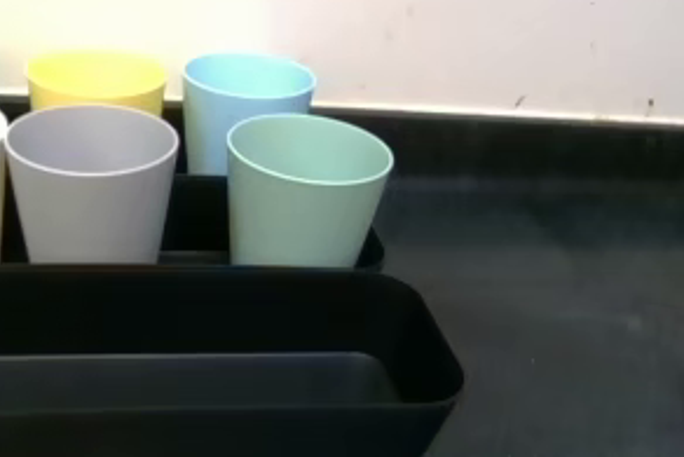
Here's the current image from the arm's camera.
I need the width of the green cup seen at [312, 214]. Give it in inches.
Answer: approximately 2.7 in
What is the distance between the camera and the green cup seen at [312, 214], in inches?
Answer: approximately 13.2 in
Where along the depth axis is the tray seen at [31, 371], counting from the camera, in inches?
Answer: approximately 13.0 in
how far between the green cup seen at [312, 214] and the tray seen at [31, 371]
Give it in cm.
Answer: approximately 14.1 cm
